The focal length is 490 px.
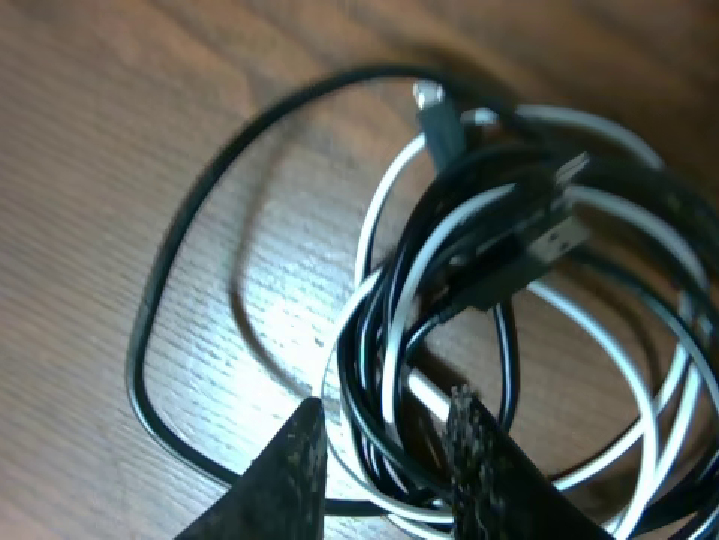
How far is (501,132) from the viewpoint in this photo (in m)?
0.125

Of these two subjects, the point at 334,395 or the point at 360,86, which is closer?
the point at 360,86

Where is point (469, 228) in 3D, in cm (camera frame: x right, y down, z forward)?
(2.6, -1.0, 11.3)

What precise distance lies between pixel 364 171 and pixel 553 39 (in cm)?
5.8

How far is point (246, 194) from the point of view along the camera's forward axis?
0.473 ft

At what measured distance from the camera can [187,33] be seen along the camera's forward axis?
13.7 centimetres

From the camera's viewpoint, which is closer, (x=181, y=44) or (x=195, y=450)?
(x=181, y=44)

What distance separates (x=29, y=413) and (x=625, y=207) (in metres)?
0.207

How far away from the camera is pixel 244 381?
158 mm

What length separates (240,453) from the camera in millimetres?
165

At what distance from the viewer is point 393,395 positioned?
0.132m

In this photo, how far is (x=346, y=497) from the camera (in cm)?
15.7

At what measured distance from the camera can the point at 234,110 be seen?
5.48 inches

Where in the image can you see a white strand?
(378, 198)

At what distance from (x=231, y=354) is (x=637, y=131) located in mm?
132

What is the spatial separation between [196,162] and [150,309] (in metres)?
0.051

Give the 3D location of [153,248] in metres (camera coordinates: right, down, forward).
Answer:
(-0.064, -0.007, 0.154)
